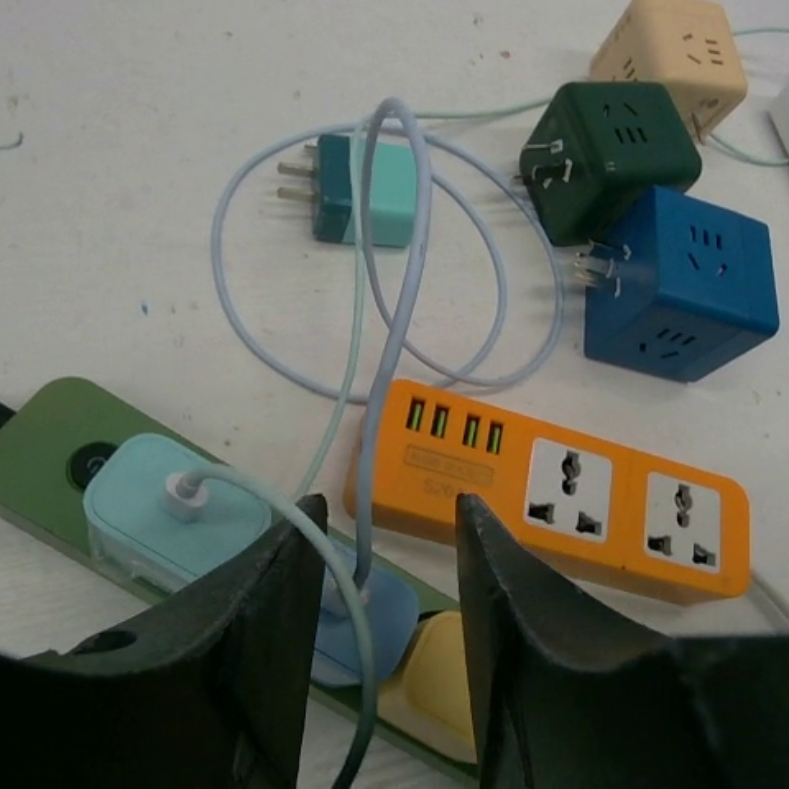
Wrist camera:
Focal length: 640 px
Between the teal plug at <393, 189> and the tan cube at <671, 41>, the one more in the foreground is the teal plug.
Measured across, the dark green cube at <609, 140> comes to 7.5 centimetres.
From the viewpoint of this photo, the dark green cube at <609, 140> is 27.5 centimetres away.
